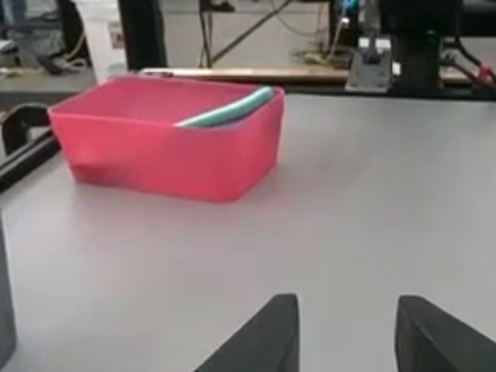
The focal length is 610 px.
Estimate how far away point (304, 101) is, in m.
0.740
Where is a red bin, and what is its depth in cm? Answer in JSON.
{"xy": [127, 150], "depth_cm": 51.6}
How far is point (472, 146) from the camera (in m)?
0.596
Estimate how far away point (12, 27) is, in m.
4.414
